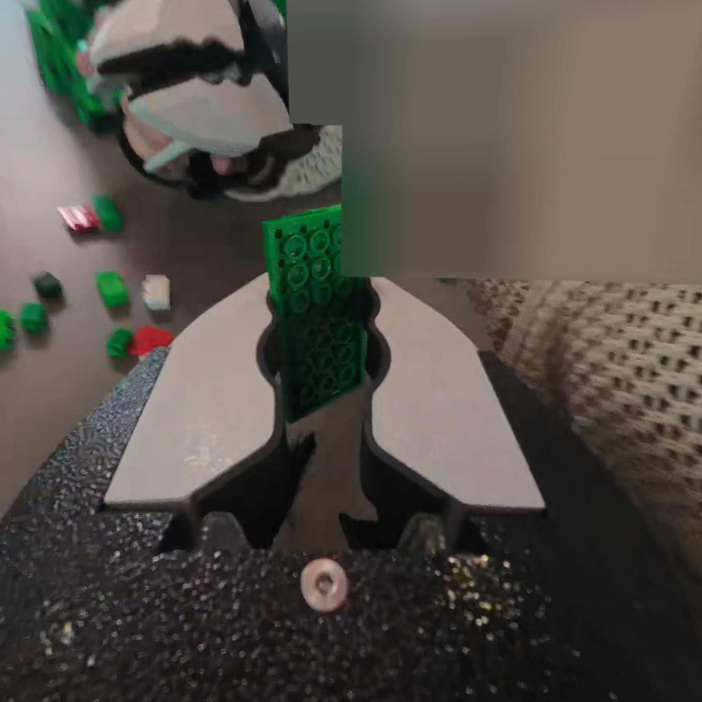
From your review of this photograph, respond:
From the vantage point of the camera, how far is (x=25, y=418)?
0.151 m

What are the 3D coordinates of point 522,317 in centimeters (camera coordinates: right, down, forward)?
(13.3, -3.0, 32.9)

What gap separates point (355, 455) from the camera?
19.1 centimetres

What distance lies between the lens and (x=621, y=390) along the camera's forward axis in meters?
0.266

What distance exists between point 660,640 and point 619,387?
0.246 m

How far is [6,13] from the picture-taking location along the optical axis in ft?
1.105

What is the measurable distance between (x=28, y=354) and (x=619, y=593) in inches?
8.20

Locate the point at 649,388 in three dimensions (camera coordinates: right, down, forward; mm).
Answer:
(170, 19, 250)

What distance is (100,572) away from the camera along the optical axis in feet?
0.180

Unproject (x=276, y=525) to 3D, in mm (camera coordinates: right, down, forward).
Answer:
(-30, 66, 162)

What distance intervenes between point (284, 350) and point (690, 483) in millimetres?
250

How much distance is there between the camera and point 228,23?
0.156 meters

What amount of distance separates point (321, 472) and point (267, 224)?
0.392 feet

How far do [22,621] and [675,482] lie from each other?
30.3 cm

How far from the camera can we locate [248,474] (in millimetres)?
70

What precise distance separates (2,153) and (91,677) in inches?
12.40

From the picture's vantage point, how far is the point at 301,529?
165mm

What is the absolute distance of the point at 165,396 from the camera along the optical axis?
79 millimetres
